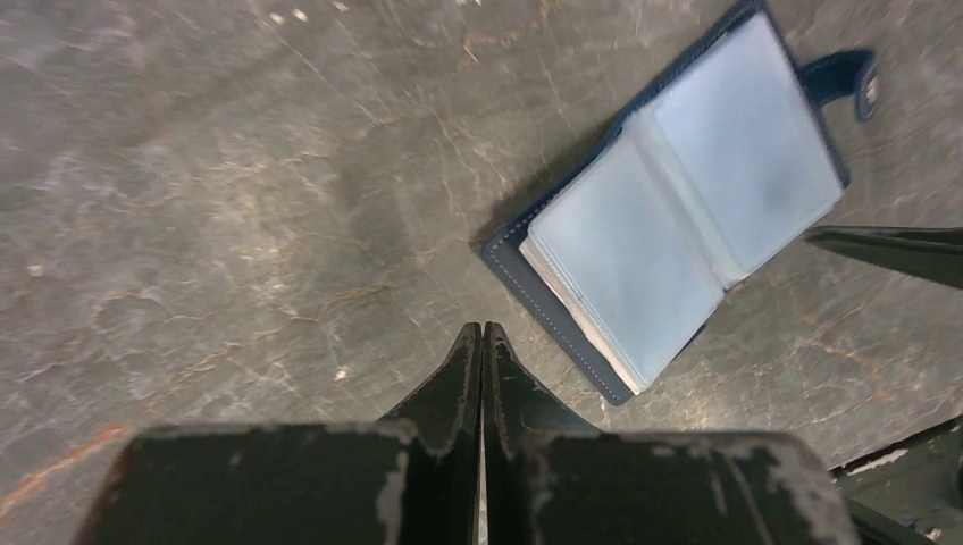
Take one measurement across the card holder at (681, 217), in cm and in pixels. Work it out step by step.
Physical span: about 17.0 cm
Opposite edges: (548, 332), (835, 52)
Span in pixels = sqrt((835 - 548)^2 + (332 - 52)^2) = 401 px
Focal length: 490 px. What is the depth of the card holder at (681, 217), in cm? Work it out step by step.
Depth = focal length * physical span / span in pixels = 490 * 17.0 / 401 = 20.8 cm
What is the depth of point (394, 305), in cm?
19.8
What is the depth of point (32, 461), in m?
0.178
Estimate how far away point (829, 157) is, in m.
0.222
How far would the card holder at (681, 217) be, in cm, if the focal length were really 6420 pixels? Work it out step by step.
Depth = focal length * physical span / span in pixels = 6420 * 17.0 / 401 = 272.2 cm
